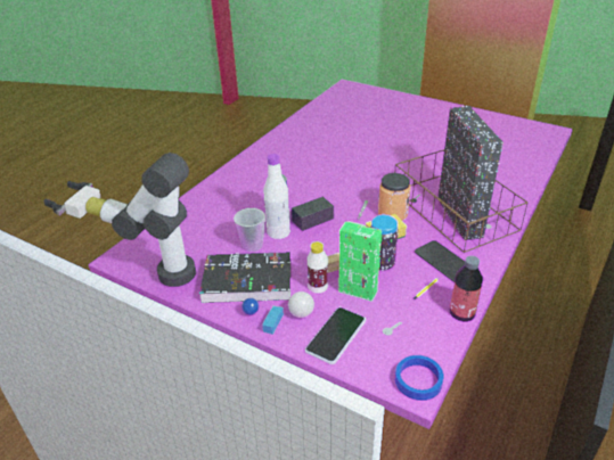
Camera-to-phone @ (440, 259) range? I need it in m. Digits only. 1.43
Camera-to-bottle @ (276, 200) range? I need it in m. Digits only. 1.45
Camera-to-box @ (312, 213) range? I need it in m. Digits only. 1.53
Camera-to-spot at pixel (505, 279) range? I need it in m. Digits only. 2.49
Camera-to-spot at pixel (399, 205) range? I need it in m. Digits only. 1.53
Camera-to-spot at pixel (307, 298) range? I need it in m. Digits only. 1.27
